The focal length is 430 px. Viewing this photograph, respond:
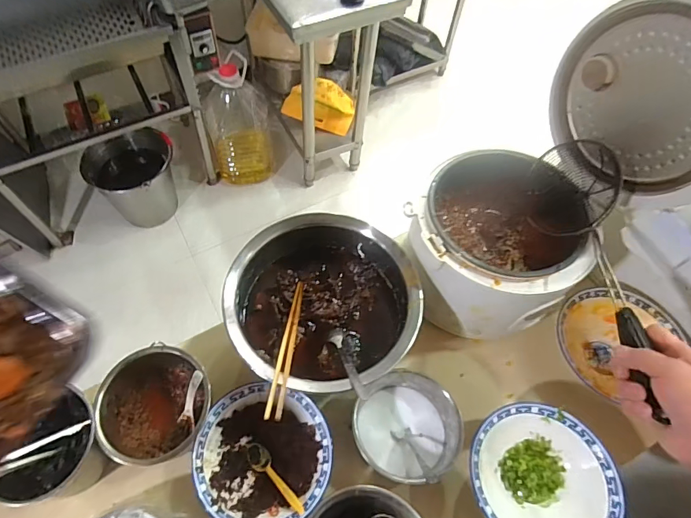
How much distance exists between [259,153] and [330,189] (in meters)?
0.34

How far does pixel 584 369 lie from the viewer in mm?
724

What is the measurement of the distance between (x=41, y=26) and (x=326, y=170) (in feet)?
3.72

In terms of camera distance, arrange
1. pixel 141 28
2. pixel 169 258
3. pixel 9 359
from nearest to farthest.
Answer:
1. pixel 9 359
2. pixel 141 28
3. pixel 169 258

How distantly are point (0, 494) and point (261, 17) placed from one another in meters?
1.81

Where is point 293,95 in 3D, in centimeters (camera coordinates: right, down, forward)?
(-20.8, -64.3, 166.5)

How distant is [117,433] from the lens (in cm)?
61.1

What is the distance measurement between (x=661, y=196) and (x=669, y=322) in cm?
25.3

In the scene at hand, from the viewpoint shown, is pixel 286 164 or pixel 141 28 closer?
pixel 141 28

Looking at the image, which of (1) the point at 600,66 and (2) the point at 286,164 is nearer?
(1) the point at 600,66

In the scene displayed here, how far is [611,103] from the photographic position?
61.3cm

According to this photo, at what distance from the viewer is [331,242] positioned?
74.7 cm

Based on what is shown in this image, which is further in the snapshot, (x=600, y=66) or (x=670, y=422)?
(x=600, y=66)

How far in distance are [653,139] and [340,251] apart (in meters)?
0.46

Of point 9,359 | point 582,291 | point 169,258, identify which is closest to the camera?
point 9,359

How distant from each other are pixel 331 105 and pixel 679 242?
1345 mm

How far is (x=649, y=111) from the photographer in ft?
1.89

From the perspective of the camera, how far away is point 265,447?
2.074 feet

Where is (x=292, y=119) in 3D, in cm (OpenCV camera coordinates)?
(-22.1, -57.5, 174.8)

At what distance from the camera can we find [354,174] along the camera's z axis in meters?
1.90

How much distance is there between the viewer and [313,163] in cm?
174.6

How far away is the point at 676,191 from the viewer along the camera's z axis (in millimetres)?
573

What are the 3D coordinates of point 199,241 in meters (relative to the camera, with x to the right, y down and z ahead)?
(-0.579, -0.070, 1.649)
